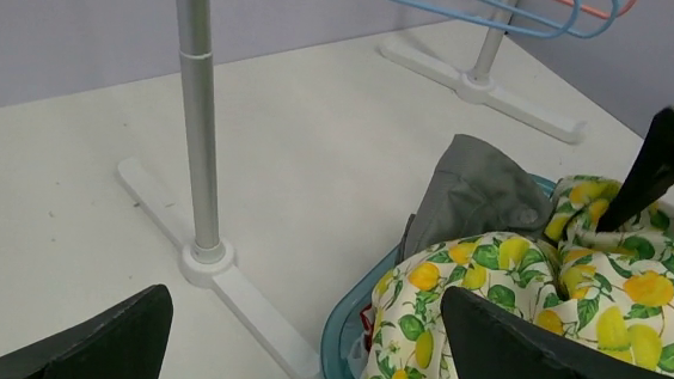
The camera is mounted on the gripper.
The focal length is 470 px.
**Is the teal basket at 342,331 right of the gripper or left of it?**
right

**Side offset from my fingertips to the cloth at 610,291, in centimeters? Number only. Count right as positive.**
+16.7

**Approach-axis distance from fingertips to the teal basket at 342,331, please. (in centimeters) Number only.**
11.4

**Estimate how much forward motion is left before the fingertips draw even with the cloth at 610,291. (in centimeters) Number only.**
6.6

